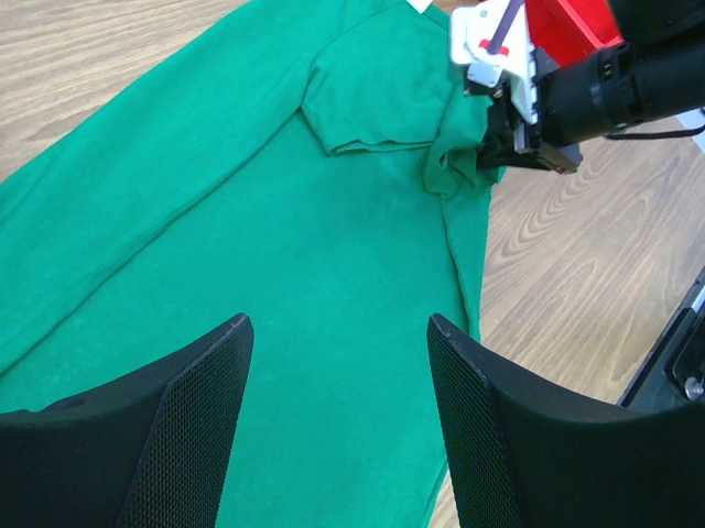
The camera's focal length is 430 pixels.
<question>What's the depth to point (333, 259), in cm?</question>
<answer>Point (333, 259) sits about 35.4 centimeters away.</answer>
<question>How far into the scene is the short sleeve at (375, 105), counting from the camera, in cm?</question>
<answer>Approximately 41.2 centimeters.</answer>
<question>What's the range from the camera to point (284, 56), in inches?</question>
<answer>It's about 15.4 inches away.</answer>
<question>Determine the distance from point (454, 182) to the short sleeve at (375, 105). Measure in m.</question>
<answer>My estimate is 0.106 meters.</answer>
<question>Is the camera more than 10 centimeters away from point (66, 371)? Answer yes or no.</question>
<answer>yes</answer>
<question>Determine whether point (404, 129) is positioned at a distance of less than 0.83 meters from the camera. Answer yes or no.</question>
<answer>yes</answer>
